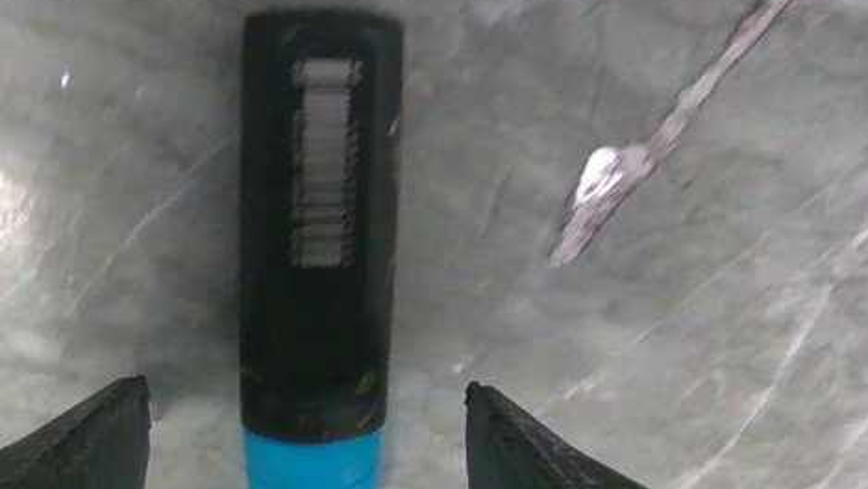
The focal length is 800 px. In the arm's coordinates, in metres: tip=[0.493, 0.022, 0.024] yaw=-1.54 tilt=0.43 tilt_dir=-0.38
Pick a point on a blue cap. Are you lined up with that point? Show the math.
Blue cap: at (310, 478)
Going straight down, the gripper lands at: (305, 396)
Offset right in the picture ≈ 0.000 m
Offset up in the picture ≈ -0.012 m
Picture right, in the arm's axes = (cos(yaw), sin(yaw)) = (cos(-1.54), sin(-1.54)) = (0.031, -1.000)
Picture up, in the arm's axes = (-sin(yaw), cos(yaw)) = (1.000, 0.031)
Move = offset right × picture right + offset up × picture up = 0.000 × (0.031, -1.000) + (-0.012) × (1.000, 0.031) = (-0.012, 0.000) m
New position = tip + move = (0.493, 0.022) + (-0.012, 0.000) = (0.481, 0.022) m
Length of the move = √((-0.012)² + 0.000²) = 0.012 m
Lined up (within 0.02 m)? 0.012 < 0.02, so yes
